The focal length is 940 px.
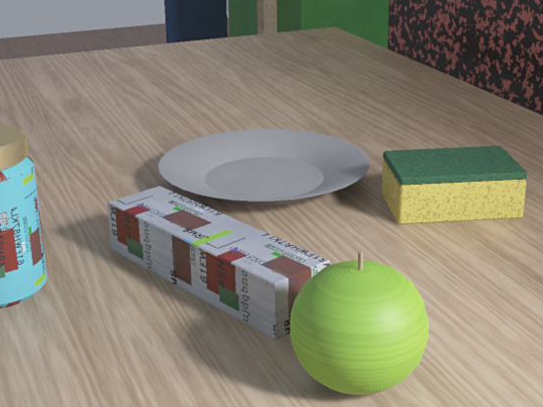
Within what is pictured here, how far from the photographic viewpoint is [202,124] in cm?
94.3

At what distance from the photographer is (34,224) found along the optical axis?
0.590 metres

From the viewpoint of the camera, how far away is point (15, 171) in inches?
22.39

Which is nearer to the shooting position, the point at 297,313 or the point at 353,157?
the point at 297,313

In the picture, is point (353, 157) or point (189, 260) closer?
point (189, 260)

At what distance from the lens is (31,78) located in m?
1.120

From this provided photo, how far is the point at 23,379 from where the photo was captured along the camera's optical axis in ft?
1.698

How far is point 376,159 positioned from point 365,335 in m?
0.396

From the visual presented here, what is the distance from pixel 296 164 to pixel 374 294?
1.182 feet

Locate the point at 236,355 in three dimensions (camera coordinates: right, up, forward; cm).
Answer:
(-2.0, -8.7, 53.8)

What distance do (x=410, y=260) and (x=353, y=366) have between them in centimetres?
19.6

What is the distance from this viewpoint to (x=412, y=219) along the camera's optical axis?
0.704 metres

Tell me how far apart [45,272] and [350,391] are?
23.8 centimetres

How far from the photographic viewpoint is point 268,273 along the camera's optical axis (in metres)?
0.551

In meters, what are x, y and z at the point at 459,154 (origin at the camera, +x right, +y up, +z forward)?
(0.148, 0.038, 0.737)

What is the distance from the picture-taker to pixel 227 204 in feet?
2.452
